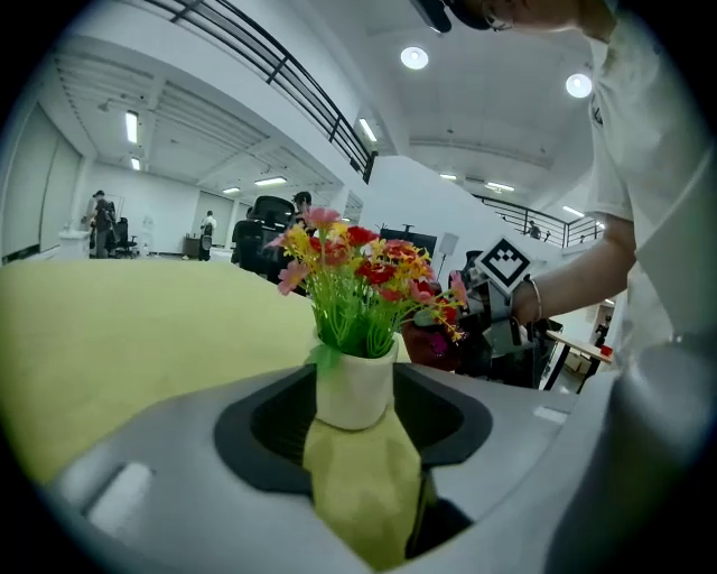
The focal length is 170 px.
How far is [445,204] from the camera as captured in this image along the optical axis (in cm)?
329.5

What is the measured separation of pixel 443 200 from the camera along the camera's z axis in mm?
3314

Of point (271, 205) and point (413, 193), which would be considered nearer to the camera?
point (271, 205)

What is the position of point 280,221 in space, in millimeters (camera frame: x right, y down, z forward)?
(-547, -443, 1101)

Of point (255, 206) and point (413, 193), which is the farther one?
point (413, 193)

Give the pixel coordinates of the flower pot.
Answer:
(355, 388)

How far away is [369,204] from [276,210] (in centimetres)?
337.5

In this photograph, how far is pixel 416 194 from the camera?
11.596ft

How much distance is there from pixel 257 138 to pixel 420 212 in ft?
11.60

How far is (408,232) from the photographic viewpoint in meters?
3.38

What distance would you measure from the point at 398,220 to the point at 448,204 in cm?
118.5

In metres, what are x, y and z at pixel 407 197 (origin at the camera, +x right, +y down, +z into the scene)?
(1.146, -2.002, 3.610)

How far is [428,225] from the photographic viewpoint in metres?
3.41

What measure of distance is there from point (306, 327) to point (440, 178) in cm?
442.6

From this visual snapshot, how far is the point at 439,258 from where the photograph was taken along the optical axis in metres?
3.22

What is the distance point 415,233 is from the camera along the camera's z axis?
3.31 metres

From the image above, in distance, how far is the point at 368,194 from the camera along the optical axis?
4003mm
